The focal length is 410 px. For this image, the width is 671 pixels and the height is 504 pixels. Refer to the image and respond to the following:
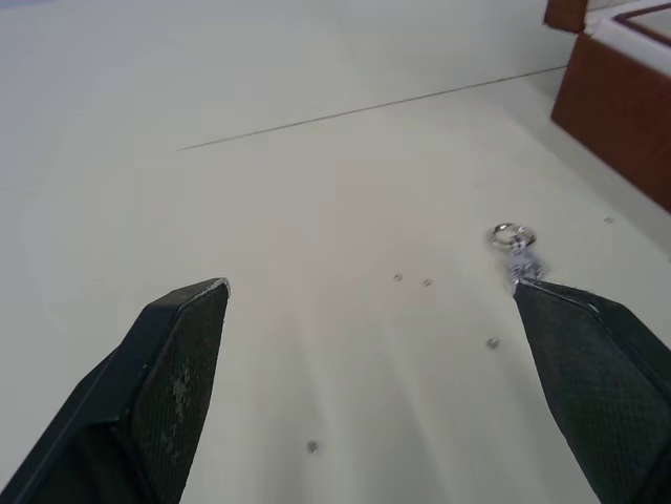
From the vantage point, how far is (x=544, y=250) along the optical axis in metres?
0.184

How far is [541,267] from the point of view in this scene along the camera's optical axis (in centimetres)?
17.8

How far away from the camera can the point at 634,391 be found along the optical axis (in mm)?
62

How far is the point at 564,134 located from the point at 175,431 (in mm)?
255

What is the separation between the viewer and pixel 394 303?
174 millimetres

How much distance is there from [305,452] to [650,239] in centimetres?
17.2

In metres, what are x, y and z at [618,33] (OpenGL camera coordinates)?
(0.136, 0.104, -0.199)

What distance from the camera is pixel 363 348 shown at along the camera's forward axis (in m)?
0.161

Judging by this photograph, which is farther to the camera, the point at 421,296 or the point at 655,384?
the point at 421,296

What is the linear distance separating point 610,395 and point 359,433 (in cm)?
9.0

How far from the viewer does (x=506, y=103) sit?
27.0 centimetres

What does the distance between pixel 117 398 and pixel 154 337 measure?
0.012 metres

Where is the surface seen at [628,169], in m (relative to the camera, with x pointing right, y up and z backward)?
(0.147, 0.040, -0.208)

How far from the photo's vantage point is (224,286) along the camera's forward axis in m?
0.099

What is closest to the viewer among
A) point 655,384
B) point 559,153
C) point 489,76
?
point 655,384

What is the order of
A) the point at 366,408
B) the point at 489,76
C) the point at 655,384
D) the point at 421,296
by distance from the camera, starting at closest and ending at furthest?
the point at 655,384, the point at 366,408, the point at 421,296, the point at 489,76

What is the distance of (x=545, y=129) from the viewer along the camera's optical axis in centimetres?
24.7

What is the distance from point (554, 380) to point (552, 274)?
0.104 m

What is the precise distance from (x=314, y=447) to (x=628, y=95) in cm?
21.3

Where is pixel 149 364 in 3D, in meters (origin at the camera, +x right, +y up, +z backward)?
(-0.028, -0.017, -0.061)

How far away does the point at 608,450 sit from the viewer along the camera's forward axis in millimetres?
68

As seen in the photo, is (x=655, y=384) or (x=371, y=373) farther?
(x=371, y=373)

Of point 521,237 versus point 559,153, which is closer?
point 521,237
